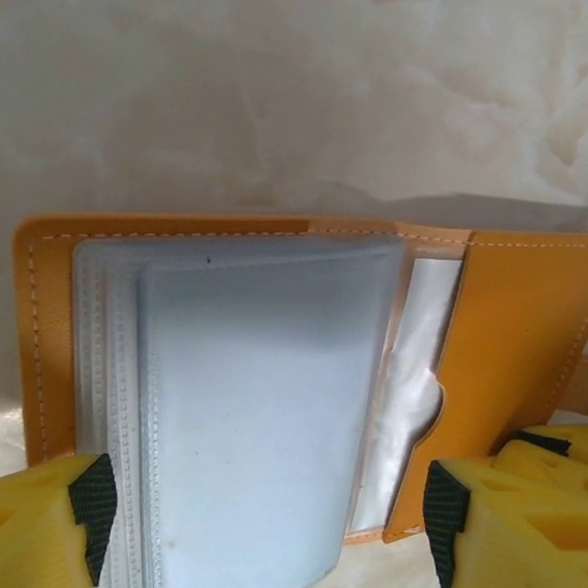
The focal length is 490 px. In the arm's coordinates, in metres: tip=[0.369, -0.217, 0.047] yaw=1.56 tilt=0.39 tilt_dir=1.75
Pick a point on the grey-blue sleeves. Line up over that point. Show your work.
Grey-blue sleeves: at (249, 399)
Spot straight below the gripper: (243, 433)
Offset right in the picture ≈ 0.002 m
Offset up in the picture ≈ 0.008 m
Picture right, in the arm's axes = (cos(yaw), sin(yaw)) = (cos(1.56), sin(1.56)) = (0.011, 1.000)
Picture up, in the arm's axes = (-sin(yaw), cos(yaw)) = (-1.000, 0.011)
Move = offset right × picture right + offset up × picture up = 0.002 × (0.011, 1.000) + 0.008 × (-1.000, 0.011) = (-0.008, 0.002) m
Target = tip + move = (0.369, -0.217) + (-0.008, 0.002) = (0.361, -0.215) m
Length of the move = √((-0.008)² + 0.002²) = 0.008 m
Lined up already (within 0.02 m)? 0.008 < 0.02, so yes
